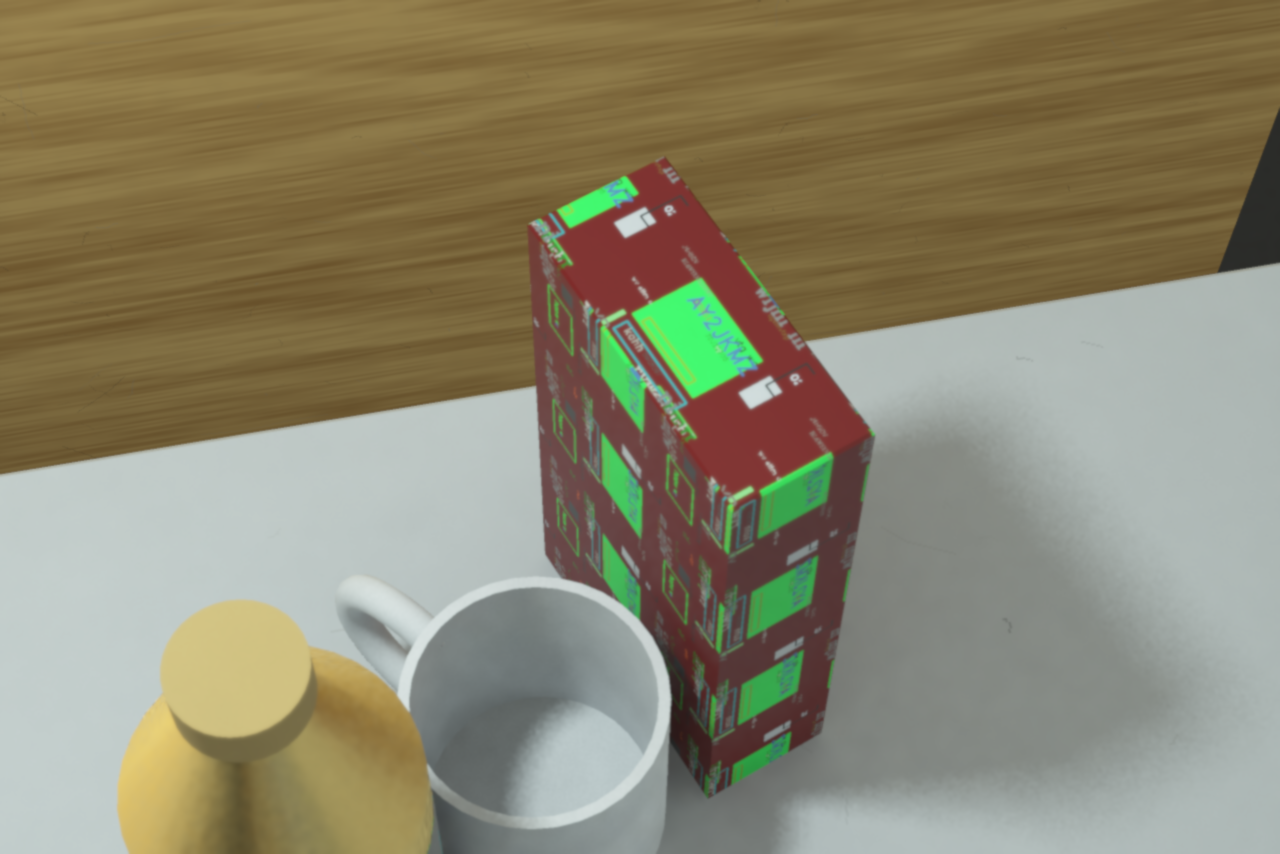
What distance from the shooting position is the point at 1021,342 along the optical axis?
788mm

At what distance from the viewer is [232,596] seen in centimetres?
74.2

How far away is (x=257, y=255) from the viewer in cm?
98.9

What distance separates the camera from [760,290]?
59.0cm

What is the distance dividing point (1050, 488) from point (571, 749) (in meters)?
0.167

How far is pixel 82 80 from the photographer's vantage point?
87.8 centimetres

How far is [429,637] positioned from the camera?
0.654 m

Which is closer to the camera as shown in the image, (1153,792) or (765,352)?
(765,352)

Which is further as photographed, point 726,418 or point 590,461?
point 590,461

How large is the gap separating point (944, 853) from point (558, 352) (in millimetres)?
189

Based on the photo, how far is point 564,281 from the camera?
59.4 cm

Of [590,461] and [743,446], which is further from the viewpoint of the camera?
[590,461]

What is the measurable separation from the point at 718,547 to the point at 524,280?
47.0 centimetres

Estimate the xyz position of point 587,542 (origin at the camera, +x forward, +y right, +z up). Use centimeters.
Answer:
(69.5, -1.4, -3.2)

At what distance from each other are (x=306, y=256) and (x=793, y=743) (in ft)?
1.198

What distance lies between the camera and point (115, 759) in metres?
0.717

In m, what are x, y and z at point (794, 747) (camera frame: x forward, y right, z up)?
(0.718, 0.044, -0.091)
